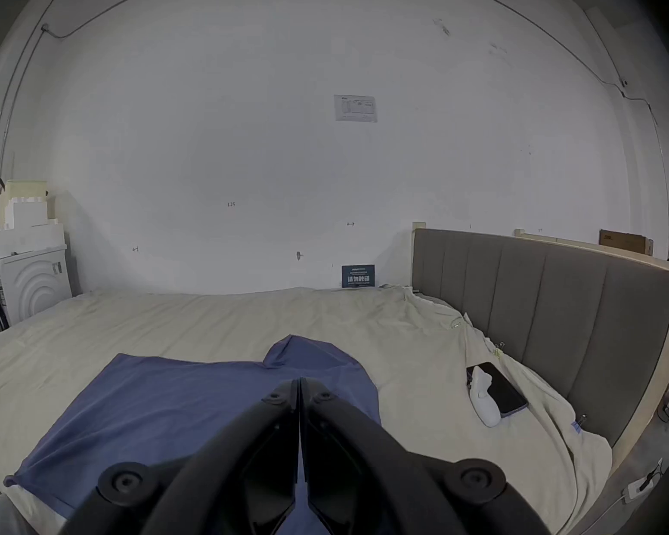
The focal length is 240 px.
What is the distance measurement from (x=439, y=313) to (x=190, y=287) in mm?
1215

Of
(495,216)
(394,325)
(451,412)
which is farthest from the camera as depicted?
(495,216)

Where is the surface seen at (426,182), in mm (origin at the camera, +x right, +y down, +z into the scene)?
(506, -457, 1233)

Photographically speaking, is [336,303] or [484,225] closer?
[336,303]

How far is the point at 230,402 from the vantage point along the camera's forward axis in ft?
1.291

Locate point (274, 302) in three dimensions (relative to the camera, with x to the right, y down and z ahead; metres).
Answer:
(-0.254, 0.149, 1.012)

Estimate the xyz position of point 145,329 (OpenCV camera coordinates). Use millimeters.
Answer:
(-644, 213, 654)

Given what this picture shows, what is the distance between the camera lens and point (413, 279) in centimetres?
115.8

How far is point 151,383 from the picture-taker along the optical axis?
0.398m

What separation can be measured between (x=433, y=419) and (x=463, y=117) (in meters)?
1.549

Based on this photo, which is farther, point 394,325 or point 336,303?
point 336,303

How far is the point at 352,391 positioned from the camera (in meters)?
0.436

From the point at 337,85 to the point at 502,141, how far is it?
1086 millimetres

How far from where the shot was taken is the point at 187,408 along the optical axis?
35.5cm

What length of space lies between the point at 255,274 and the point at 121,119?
4.439 ft

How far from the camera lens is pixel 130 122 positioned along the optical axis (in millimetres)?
951

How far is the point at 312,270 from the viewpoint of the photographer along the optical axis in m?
1.246

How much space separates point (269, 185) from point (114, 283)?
116.8cm

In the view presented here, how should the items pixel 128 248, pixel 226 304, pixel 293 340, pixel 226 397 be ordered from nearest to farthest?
pixel 226 397
pixel 293 340
pixel 226 304
pixel 128 248

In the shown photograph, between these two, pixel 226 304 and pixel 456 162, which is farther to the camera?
pixel 456 162

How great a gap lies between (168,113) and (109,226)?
77.1 cm

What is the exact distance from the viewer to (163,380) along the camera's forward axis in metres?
0.419

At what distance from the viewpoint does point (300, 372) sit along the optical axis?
0.503 metres
